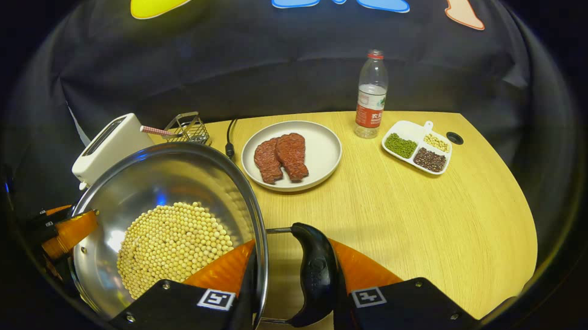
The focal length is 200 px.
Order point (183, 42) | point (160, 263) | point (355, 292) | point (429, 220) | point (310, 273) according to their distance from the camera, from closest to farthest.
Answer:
point (355, 292), point (310, 273), point (160, 263), point (429, 220), point (183, 42)

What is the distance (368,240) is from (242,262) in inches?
8.97

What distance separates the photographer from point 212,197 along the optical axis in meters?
0.197

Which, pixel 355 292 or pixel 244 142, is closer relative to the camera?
pixel 355 292

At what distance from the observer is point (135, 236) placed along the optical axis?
16.6cm

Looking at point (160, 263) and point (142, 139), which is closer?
point (160, 263)

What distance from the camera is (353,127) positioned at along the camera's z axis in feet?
1.571

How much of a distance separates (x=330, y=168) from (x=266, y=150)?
0.140m

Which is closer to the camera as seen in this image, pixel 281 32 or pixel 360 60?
pixel 281 32

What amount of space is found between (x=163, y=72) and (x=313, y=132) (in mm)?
469

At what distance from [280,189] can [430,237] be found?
0.279 meters

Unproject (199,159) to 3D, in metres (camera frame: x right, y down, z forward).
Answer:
(-0.098, -0.006, 0.185)

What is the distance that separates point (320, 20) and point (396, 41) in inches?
8.20

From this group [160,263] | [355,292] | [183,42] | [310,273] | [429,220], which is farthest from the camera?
[183,42]

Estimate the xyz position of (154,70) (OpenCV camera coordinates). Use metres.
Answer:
(-0.398, -0.308, 0.383)

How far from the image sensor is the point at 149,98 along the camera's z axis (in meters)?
0.431

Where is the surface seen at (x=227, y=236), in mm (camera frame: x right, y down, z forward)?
(-68, 84, 179)

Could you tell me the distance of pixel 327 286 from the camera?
0.080 m

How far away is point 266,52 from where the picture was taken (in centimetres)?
41.2

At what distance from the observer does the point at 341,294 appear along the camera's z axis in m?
0.068

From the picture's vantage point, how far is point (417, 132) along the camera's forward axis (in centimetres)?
40.9

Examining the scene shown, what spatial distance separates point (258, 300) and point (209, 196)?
151 mm

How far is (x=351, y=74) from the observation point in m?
0.453
